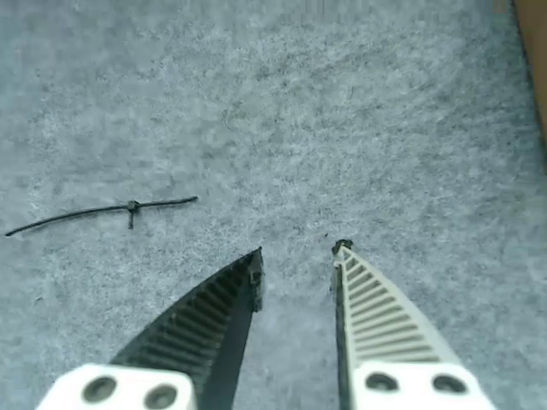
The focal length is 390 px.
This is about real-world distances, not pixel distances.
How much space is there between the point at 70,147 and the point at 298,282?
13.9 centimetres

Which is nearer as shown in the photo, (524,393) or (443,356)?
(443,356)

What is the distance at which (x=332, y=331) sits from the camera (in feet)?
0.575

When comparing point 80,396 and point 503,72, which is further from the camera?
point 503,72

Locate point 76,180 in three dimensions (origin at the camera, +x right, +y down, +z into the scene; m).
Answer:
(-0.104, -0.013, 0.204)

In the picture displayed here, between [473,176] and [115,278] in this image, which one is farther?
[115,278]

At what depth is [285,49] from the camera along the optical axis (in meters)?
0.181

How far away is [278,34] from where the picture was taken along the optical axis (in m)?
0.182

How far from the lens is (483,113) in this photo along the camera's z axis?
0.539ft

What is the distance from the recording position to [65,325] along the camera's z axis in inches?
8.01

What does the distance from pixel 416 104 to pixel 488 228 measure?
61 millimetres

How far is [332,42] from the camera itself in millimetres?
177

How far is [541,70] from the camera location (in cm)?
14.4

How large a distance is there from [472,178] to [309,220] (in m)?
0.072

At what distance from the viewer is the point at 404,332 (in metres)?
0.091

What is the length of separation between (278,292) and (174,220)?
0.204 ft

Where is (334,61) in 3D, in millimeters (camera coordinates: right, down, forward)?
(28, -66, 177)
